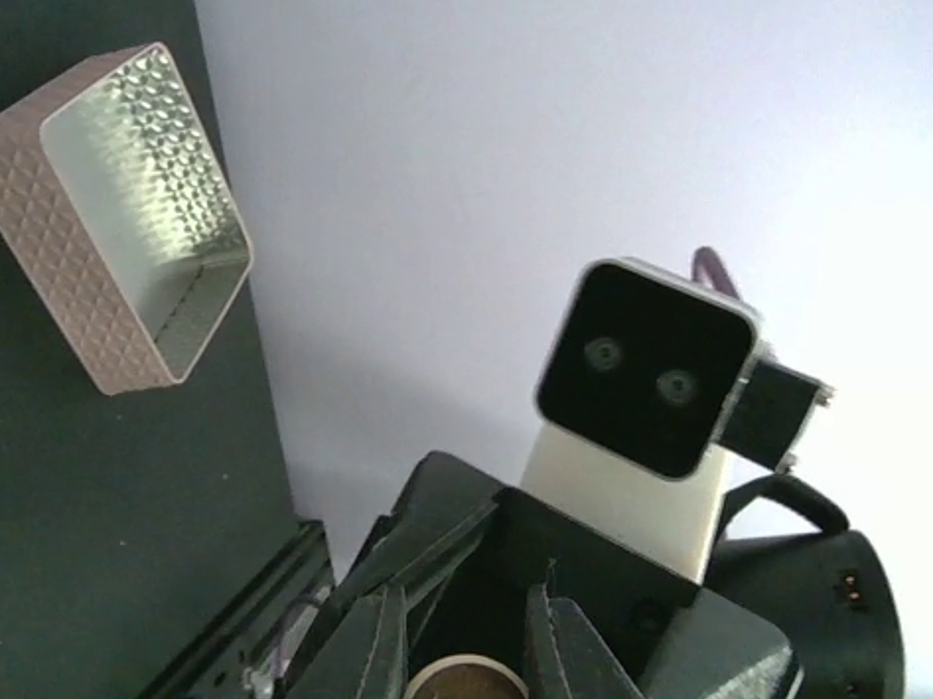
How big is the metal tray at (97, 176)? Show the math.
True size ≈ 18.2 cm
Edges: (48, 83), (206, 340)
Apparent size = √((206 − 48)² + (340 − 83)²) = 302 px
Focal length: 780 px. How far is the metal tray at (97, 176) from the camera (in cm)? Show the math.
Depth = focal length × true size / apparent size = 780 × 18.2 / 302 = 47.0 cm
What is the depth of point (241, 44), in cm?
72.3
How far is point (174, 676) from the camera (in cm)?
51.2
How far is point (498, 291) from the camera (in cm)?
72.7
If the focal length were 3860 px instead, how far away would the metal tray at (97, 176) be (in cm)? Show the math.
Depth = focal length × true size / apparent size = 3860 × 18.2 / 302 = 232.6 cm
